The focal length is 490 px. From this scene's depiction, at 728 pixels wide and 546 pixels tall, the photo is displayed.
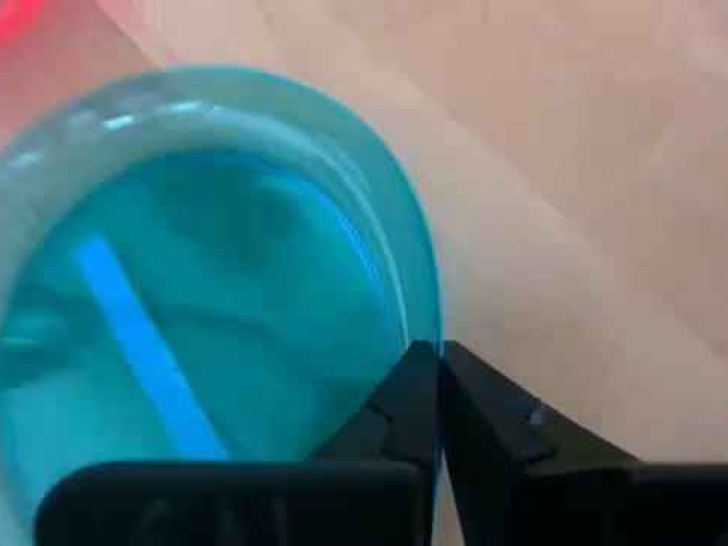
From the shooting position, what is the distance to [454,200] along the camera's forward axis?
0.416ft

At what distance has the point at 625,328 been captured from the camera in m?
0.11

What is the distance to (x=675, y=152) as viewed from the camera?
4.51 inches

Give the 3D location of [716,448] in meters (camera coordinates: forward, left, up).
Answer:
(0.104, -0.078, -0.039)

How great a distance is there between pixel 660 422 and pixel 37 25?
0.22 metres

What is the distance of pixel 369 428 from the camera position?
0.218ft

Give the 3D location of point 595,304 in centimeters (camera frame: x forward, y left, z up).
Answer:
(11.4, -5.5, -0.7)

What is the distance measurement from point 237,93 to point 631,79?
106 mm

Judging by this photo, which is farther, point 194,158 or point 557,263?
point 194,158

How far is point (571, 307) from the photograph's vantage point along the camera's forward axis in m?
0.12

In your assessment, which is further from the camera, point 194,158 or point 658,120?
point 194,158

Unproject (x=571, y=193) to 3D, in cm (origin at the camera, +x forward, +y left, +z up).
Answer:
(11.9, -5.1, 2.0)

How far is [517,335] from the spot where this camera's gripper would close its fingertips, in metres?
0.02

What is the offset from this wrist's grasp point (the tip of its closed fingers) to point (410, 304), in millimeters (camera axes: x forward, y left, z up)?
(17, 3, 12)

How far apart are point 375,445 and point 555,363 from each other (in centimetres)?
6.9

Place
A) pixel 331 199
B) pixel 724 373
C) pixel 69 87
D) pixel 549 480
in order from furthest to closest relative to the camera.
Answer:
pixel 69 87, pixel 331 199, pixel 724 373, pixel 549 480

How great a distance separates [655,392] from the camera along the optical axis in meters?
0.11

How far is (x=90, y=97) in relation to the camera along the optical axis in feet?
0.51

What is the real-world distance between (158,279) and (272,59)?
0.07 m

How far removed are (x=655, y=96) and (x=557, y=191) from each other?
0.03 metres

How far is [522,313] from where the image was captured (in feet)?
0.39

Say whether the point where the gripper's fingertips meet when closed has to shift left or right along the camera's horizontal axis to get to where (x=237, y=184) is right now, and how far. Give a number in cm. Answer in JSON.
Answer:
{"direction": "left", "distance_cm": 5.1}

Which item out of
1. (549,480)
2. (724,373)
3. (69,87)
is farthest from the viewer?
(69,87)

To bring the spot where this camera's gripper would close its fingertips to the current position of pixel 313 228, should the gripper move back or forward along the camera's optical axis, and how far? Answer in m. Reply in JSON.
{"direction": "forward", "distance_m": 0.026}

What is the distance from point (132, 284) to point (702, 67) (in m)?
0.16

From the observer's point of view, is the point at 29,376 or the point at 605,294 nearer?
the point at 605,294

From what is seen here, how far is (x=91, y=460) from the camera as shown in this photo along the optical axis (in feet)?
0.45
